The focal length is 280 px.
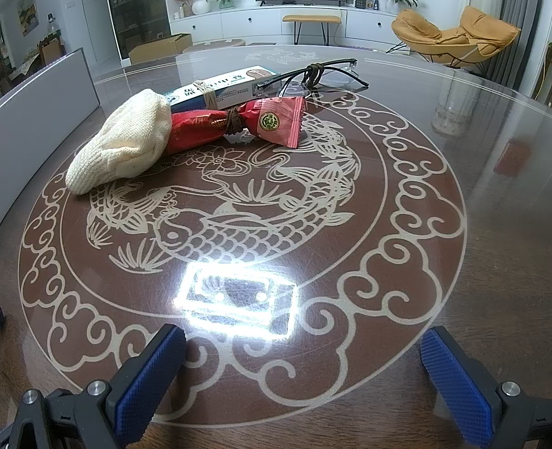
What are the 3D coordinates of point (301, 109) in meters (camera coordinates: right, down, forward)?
(0.017, -0.087, 0.197)

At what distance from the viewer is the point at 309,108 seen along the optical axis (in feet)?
0.79

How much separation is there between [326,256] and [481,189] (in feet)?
0.44

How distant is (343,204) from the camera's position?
0.16 metres

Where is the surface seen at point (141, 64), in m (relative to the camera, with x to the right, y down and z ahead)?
(-0.286, -0.336, 0.467)

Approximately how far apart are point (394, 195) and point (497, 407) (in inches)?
5.29

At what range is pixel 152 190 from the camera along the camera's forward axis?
181 millimetres

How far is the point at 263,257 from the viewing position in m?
0.14

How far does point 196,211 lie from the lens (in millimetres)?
163

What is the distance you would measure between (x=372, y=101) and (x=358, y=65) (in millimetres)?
128

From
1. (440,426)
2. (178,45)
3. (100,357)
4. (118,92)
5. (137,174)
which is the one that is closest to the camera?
(440,426)

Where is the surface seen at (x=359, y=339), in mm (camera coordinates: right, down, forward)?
(35, 49, 107)

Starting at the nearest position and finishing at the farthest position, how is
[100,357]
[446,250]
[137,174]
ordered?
1. [100,357]
2. [446,250]
3. [137,174]

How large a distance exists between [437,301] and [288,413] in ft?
0.28

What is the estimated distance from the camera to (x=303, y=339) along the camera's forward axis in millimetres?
110

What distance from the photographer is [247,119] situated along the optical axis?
0.20m

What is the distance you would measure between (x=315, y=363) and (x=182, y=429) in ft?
0.21

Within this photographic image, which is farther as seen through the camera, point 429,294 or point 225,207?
point 225,207

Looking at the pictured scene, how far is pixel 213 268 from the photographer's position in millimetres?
136

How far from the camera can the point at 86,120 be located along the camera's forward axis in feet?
1.00

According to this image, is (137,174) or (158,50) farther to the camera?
(158,50)

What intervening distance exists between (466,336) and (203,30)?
316.4cm

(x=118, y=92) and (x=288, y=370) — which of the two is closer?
(x=288, y=370)
